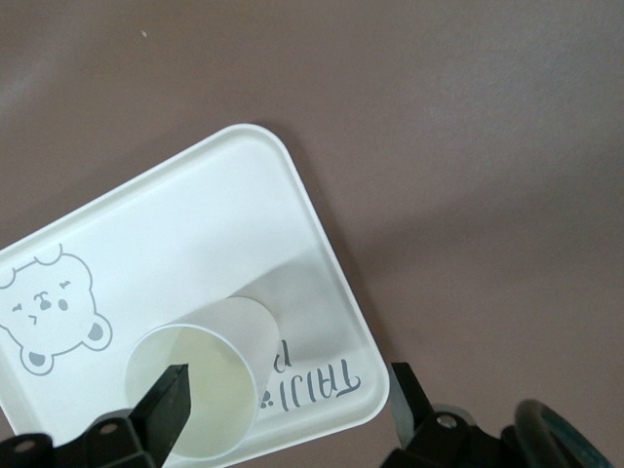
| viewer distance to the tray near (217, 223) | 26.3 cm. |
| required lateral move for the tray near (217, 223) | Left. |
| TCP vertical move in camera frame for the tray near (217, 223) | Up. |
